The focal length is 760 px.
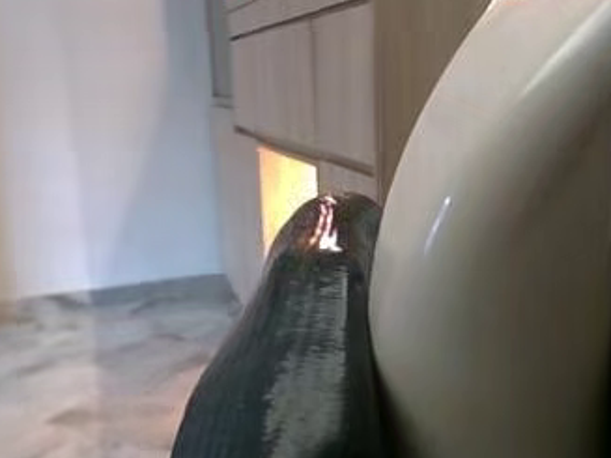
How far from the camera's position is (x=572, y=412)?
61mm

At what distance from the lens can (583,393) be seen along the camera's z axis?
0.199 feet

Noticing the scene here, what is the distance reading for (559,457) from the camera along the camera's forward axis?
0.203 ft

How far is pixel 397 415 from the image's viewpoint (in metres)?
0.064

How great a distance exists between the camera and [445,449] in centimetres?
6.3

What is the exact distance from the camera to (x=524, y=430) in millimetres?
61
